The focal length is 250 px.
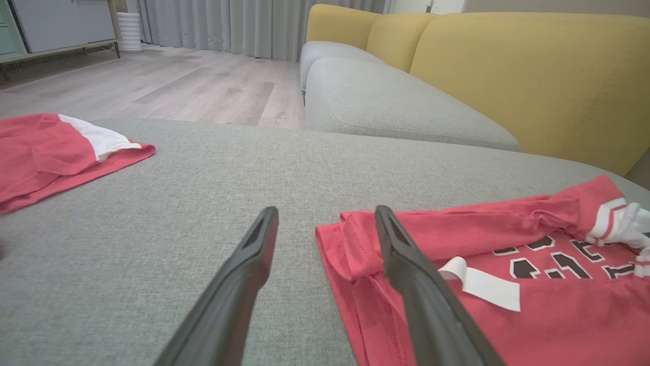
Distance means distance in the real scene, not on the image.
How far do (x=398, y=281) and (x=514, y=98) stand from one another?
3.072 ft

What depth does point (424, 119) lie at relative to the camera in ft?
2.073

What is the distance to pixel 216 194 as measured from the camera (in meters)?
0.222

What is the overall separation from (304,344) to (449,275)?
4.15 inches

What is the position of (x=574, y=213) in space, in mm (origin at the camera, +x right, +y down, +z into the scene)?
(233, 18, 223)

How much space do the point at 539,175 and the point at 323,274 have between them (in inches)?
14.95

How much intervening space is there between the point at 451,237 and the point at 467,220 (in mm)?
24

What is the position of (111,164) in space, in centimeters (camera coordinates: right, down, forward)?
(-21.2, -3.0, 24.0)

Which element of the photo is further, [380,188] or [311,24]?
[311,24]

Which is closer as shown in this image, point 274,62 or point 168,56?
point 168,56

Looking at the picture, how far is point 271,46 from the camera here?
3.226 meters

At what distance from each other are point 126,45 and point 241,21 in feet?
4.337

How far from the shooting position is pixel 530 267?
0.193 meters

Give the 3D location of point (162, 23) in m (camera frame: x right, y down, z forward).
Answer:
(-1.997, -2.105, 2.937)

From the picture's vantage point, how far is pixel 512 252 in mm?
206

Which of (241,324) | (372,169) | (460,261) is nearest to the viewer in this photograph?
(241,324)

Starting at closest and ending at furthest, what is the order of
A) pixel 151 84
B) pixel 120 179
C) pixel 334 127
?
pixel 120 179, pixel 334 127, pixel 151 84

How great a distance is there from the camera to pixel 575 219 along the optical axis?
21.9cm

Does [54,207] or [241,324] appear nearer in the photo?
[241,324]

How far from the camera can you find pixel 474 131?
63.2 centimetres

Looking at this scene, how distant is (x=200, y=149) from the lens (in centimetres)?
29.1

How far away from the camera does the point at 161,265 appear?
0.521ft

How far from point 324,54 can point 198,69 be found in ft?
4.426
